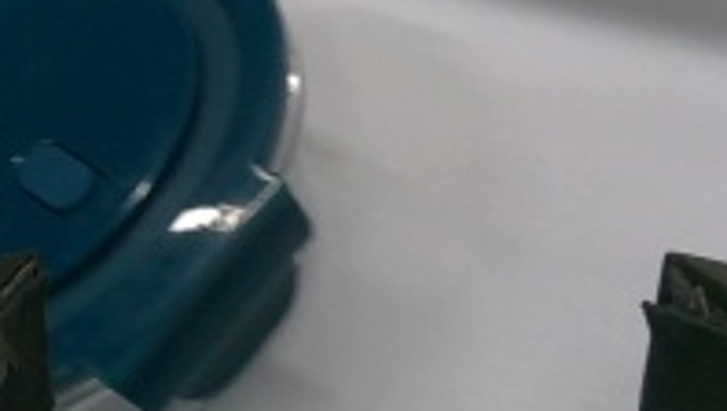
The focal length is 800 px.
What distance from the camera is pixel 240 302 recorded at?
14.9cm

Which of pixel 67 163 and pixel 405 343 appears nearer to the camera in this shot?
pixel 67 163

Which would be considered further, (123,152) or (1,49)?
(1,49)

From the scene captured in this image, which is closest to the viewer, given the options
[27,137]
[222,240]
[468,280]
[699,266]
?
[699,266]

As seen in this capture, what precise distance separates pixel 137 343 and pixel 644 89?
0.156m

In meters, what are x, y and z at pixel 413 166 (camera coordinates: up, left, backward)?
(0.011, -0.013, -0.230)

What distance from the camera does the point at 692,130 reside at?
0.215 metres

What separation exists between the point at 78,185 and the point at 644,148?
5.60 inches

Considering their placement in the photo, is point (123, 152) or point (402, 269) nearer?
point (123, 152)

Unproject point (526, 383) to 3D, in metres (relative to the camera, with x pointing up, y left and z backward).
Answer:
(-0.041, -0.037, -0.187)

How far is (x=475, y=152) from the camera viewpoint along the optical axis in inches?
8.96

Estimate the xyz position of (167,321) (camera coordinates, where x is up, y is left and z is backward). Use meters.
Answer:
(-0.021, 0.035, -0.138)

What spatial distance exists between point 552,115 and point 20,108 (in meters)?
0.140

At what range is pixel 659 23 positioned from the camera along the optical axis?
238 millimetres

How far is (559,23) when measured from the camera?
24.7 cm

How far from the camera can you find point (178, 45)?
0.176 meters

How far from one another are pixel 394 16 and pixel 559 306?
0.384ft

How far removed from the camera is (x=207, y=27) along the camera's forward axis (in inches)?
7.09

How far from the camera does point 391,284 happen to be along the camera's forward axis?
8.25 inches

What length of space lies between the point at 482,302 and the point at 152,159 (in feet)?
0.296

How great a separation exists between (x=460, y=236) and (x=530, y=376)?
4.3 centimetres

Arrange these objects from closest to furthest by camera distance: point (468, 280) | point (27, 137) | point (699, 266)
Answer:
point (699, 266) → point (27, 137) → point (468, 280)

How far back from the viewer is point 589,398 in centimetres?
18.1
